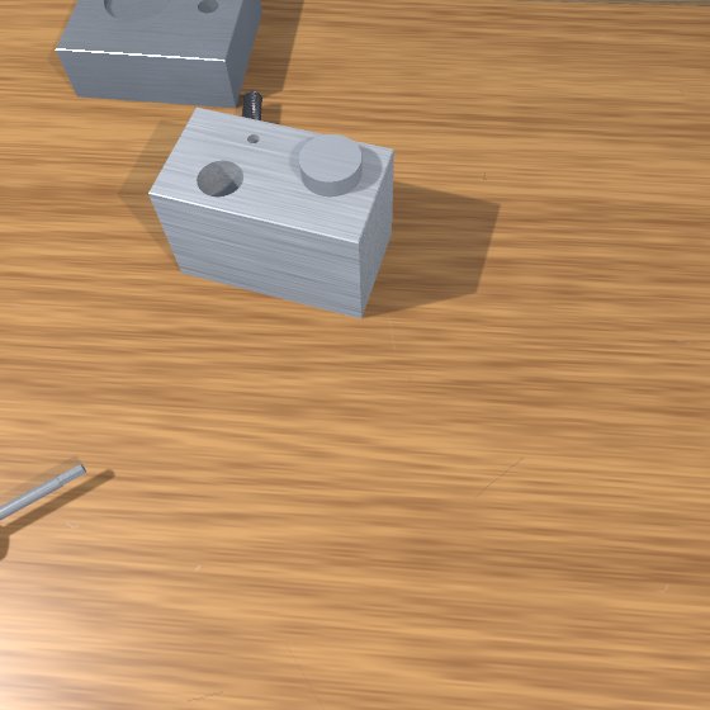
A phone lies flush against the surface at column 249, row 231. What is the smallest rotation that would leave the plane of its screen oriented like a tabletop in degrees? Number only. 90
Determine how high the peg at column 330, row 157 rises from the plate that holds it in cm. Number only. 1
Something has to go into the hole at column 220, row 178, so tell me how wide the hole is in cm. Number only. 2
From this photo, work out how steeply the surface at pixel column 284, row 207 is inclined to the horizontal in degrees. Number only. 0
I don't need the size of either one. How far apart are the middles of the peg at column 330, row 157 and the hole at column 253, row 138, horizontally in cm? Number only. 4
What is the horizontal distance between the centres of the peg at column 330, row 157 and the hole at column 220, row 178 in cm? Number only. 4
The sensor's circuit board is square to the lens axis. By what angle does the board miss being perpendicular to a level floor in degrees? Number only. 62
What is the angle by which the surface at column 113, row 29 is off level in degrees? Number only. 0
